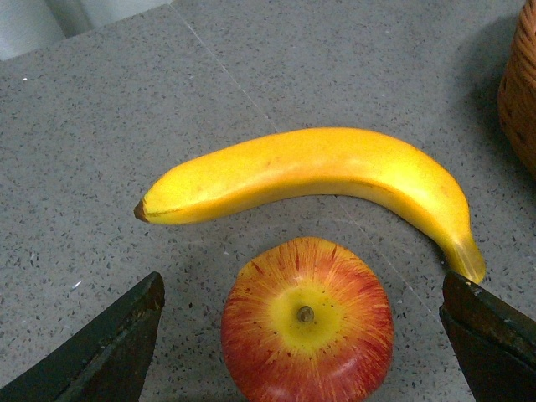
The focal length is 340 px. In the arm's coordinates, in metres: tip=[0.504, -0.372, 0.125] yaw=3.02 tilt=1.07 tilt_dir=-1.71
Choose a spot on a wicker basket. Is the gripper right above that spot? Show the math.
Wicker basket: at (517, 83)
Spot straight below the gripper: (289, 297)
Gap right in the picture ≈ 0.144 m
Gap up in the picture ≈ 0.135 m
Picture right, in the arm's axes = (cos(yaw), sin(yaw)) = (cos(3.02), sin(3.02)) = (-0.993, 0.121)
Picture up, in the arm's axes = (-sin(yaw), cos(yaw)) = (-0.121, -0.993)
Move = gap right × picture right + gap up × picture up = 0.144 × (-0.993, 0.121) + 0.135 × (-0.121, -0.993) = (-0.159, -0.117) m
Goal = tip + move = (0.504, -0.372) + (-0.159, -0.117) = (0.345, -0.489) m
Distance to move = √((-0.159)² + (-0.117)²) = 0.197 m
Lined up (within 0.02 m)? 0.197 ≥ 0.02, so no
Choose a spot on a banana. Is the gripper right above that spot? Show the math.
Banana: at (373, 167)
Spot straight below the gripper: (289, 297)
Gap right in the picture ≈ 0.051 m
Gap up in the picture ≈ 0.079 m
Picture right, in the arm's axes = (cos(yaw), sin(yaw)) = (cos(3.02), sin(3.02)) = (-0.993, 0.121)
Picture up, in the arm's axes = (-sin(yaw), cos(yaw)) = (-0.121, -0.993)
Move = gap right × picture right + gap up × picture up = 0.051 × (-0.993, 0.121) + 0.079 × (-0.121, -0.993) = (-0.060, -0.072) m
Goal = tip + move = (0.504, -0.372) + (-0.060, -0.072) = (0.444, -0.444) m
Distance to move = √((-0.060)² + (-0.072)²) = 0.094 m
Lined up (within 0.02 m)? 0.094 ≥ 0.02, so no
